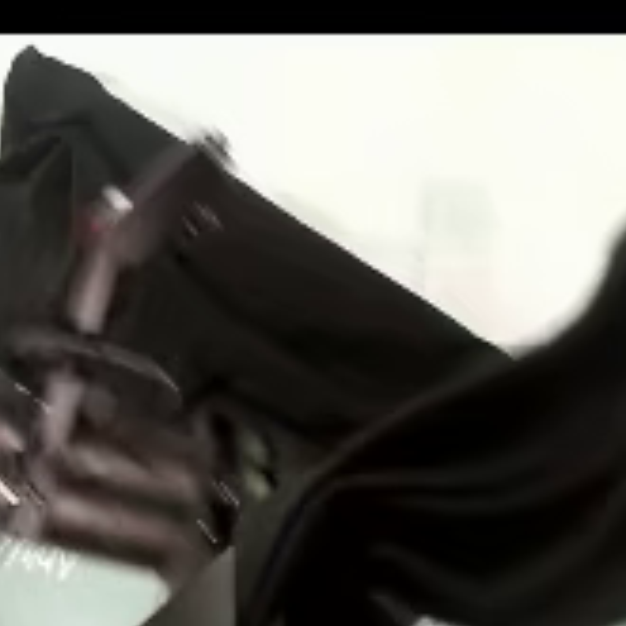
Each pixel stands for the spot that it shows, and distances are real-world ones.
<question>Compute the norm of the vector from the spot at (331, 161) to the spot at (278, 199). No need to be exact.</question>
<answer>0.03 metres</answer>
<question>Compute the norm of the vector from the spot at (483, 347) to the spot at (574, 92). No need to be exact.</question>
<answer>0.12 metres</answer>
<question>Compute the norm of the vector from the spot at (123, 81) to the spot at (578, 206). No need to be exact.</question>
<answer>0.28 metres</answer>
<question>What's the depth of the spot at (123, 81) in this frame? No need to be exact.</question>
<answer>0.53 metres</answer>
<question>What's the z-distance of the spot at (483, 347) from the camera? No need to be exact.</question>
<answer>0.42 metres</answer>
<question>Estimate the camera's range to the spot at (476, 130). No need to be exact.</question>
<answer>0.43 metres</answer>
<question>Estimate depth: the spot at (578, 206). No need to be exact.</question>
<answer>0.41 metres</answer>
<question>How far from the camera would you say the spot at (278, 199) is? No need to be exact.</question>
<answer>0.48 metres</answer>
